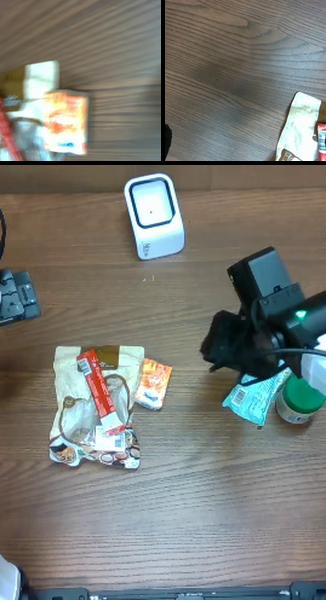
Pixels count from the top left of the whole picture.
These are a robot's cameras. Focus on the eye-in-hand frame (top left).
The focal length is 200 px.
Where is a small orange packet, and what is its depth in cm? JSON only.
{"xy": [66, 123], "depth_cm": 23.3}
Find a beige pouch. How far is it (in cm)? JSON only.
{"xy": [35, 109], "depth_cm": 25.9}
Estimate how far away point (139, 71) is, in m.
0.220
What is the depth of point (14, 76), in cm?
28.0
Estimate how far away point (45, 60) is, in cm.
26.3
